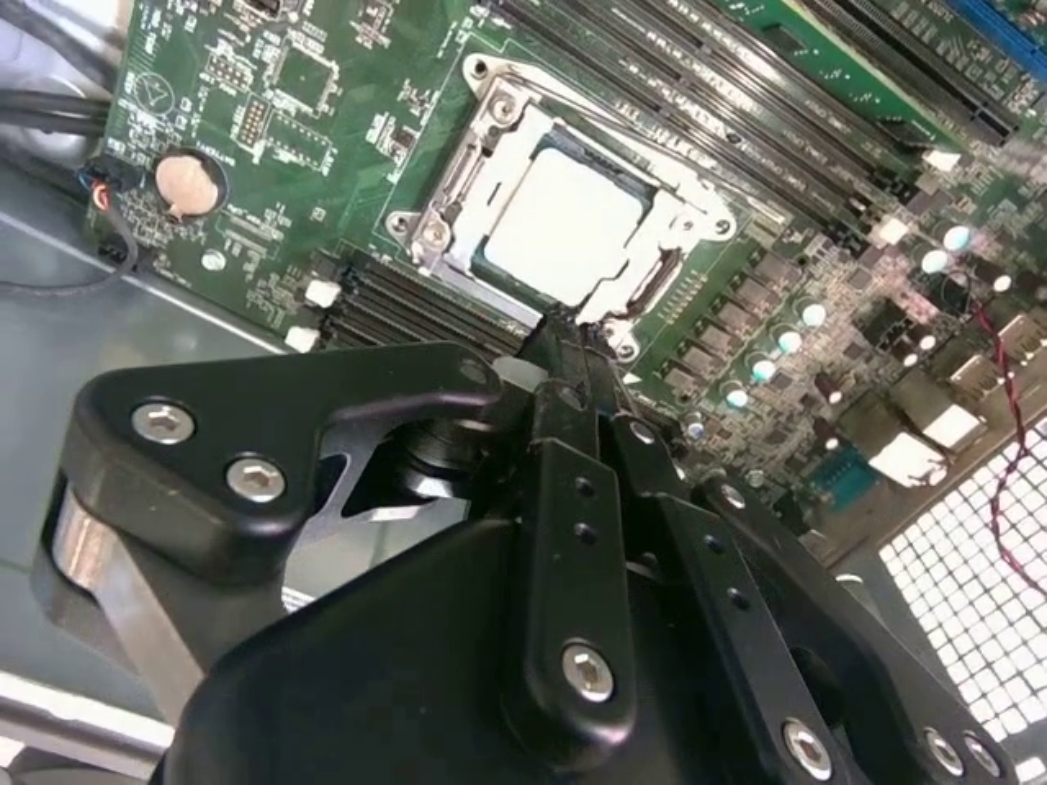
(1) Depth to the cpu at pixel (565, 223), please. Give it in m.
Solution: about 0.211 m
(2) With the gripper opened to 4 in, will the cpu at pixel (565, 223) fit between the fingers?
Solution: yes
